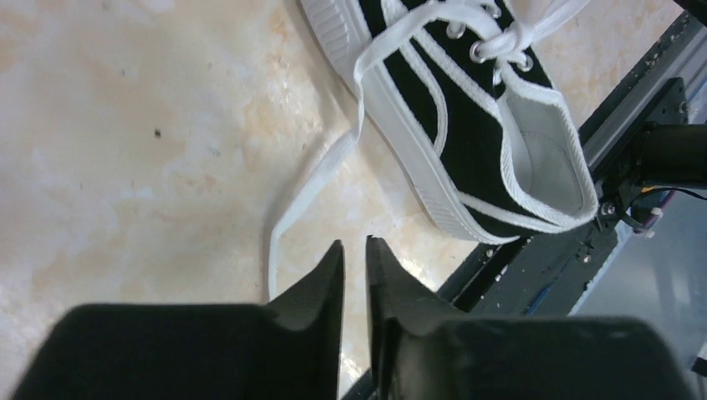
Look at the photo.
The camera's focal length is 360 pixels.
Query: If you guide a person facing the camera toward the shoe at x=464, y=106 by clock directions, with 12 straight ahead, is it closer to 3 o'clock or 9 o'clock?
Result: 9 o'clock
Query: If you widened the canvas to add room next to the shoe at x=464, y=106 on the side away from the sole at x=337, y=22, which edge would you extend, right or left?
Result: right
